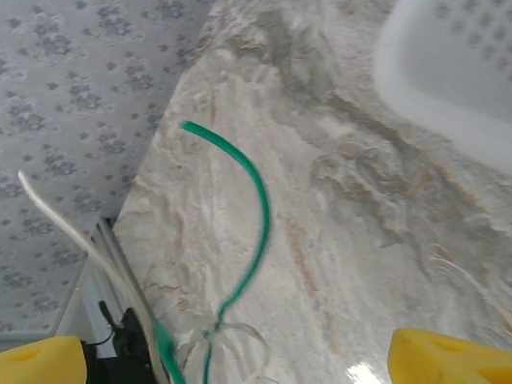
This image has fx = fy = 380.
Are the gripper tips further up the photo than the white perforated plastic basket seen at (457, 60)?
No.
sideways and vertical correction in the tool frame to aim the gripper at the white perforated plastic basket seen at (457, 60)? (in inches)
Right: 4.5 in and up: 2.3 in.
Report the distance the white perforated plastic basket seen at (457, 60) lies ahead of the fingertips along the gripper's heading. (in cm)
13.5 cm.
